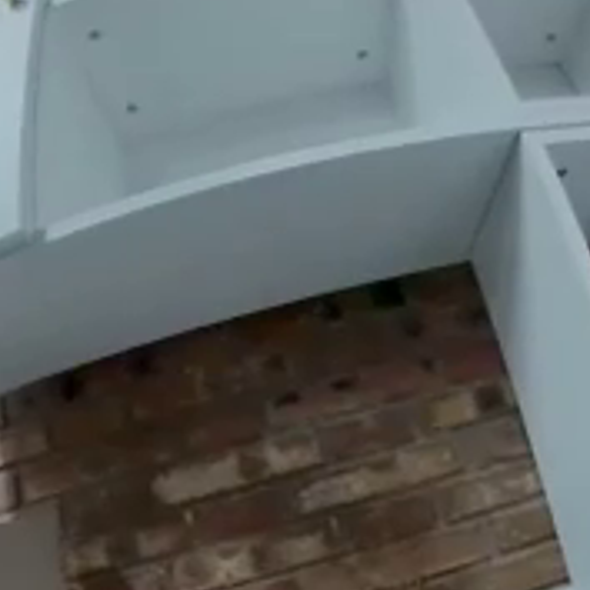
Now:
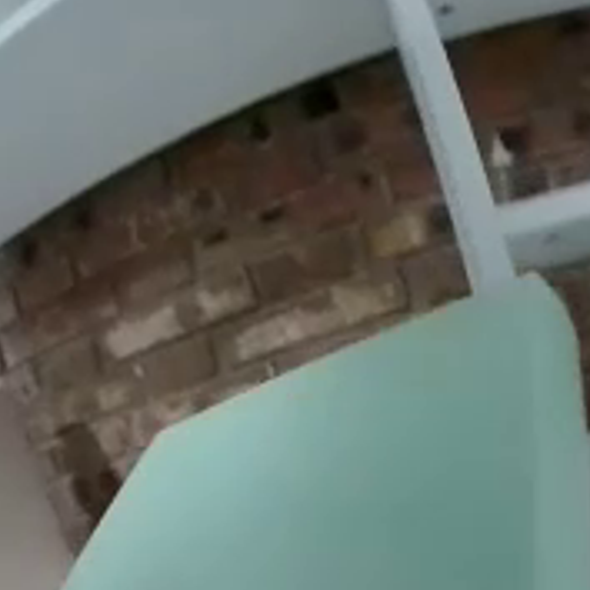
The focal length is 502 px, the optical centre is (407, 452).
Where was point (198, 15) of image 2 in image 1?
[359, 211]
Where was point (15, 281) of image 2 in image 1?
[50, 413]
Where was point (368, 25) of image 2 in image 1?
[459, 244]
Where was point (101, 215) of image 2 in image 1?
[164, 363]
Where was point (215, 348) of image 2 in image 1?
[277, 500]
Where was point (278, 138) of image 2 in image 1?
[348, 320]
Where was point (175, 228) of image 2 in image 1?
[244, 385]
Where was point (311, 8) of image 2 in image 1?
[432, 222]
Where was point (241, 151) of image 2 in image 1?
[314, 326]
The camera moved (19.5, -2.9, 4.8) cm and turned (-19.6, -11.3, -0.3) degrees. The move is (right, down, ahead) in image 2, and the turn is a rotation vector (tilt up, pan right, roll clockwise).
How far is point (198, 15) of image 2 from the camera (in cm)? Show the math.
In image 1: (359, 211)
Lens distortion: too large to triangulate
Estimated depth ≈ 29.8 cm
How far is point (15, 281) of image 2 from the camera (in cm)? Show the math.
In image 1: (50, 413)
Lens distortion: too large to triangulate
Estimated depth ≈ 59.5 cm
